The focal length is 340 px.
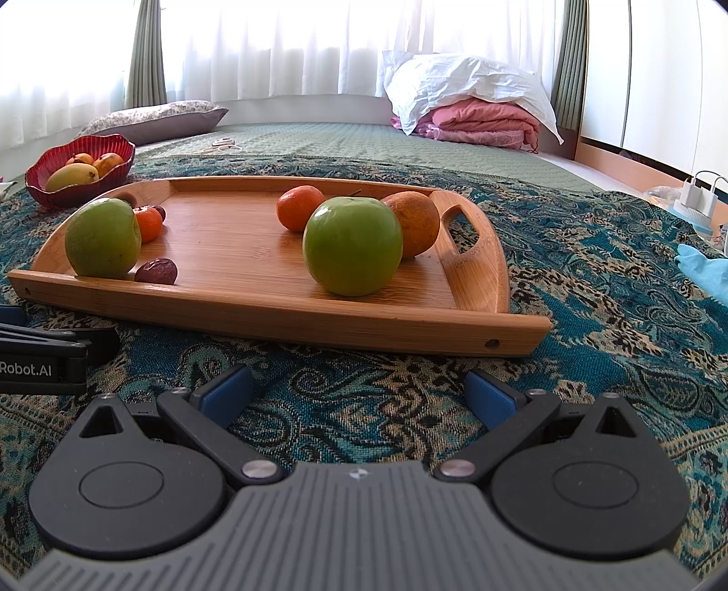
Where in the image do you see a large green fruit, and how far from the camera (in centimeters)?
(102,237), 16.2 centimeters

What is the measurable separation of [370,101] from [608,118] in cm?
114.4

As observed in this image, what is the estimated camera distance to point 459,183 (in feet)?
1.671

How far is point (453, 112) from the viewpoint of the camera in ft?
3.818

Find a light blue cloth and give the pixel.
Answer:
(706, 272)

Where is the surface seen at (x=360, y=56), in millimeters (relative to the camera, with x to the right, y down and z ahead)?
(-2, -1140, 1361)

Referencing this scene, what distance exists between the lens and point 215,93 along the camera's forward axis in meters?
1.441

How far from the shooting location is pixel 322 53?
1.358 meters

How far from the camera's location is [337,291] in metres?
0.192

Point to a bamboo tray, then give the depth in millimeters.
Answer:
(283, 313), 158 millimeters

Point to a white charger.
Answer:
[697, 195]

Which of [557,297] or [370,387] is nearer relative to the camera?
[370,387]

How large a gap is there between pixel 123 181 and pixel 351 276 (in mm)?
511

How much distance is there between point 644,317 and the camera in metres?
0.208

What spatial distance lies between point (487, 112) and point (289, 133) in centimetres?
77.0

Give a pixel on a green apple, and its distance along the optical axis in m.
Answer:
(351,245), 0.178 m

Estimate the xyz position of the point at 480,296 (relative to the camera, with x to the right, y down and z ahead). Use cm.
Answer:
(6.9, 0.3, 18.7)

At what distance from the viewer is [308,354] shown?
0.548 ft

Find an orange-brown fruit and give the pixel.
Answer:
[415,222]

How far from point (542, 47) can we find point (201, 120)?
67.32 inches

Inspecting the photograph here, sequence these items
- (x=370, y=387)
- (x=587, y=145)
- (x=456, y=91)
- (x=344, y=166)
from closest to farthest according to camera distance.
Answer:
(x=370, y=387) < (x=344, y=166) < (x=456, y=91) < (x=587, y=145)

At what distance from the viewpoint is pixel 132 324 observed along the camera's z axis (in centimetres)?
17.0

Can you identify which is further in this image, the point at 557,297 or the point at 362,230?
the point at 557,297
